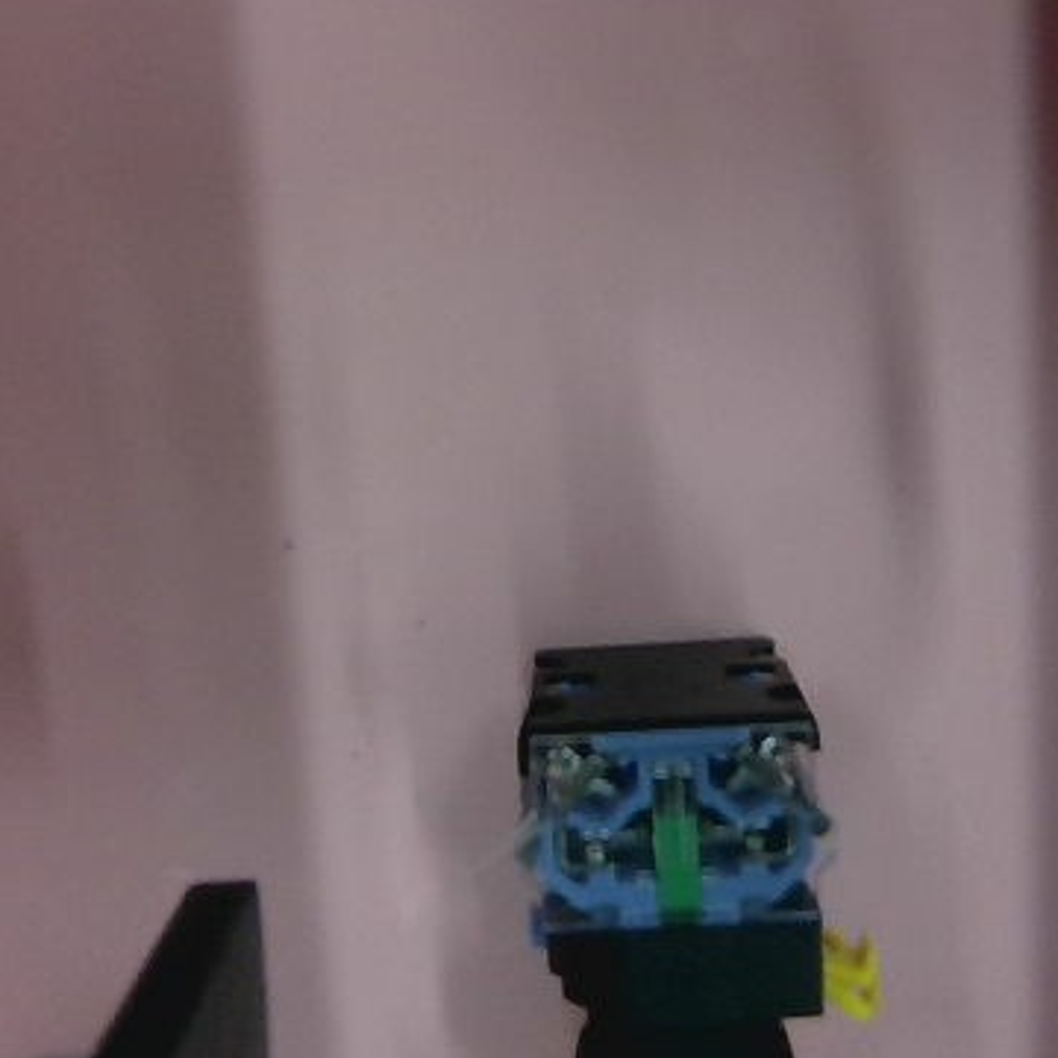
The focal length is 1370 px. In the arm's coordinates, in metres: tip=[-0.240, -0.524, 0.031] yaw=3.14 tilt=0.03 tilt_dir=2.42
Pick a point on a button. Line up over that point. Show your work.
Button: at (677, 833)
Going straight down, the gripper lands at: (668, 904)
Error right in the image ≈ 0.001 m
Error up in the image ≈ 0.010 m
Image right, in the arm's axes = (cos(yaw), sin(yaw)) = (cos(3.14), sin(3.14)) = (-1.000, 0.002)
Image up, in the arm's axes = (-sin(yaw), cos(yaw)) = (-0.002, -1.000)
Move = error right × image right + error up × image up = 0.001 × (-1.000, 0.002) + 0.010 × (-0.002, -1.000) = (-0.001, -0.010) m
Target = tip + move = (-0.240, -0.524) + (-0.001, -0.010) = (-0.241, -0.534) m
Distance to move = √((-0.001)² + (-0.010)²) = 0.010 m
Already lined up (within 0.02 m)? 0.010 < 0.02, so yes
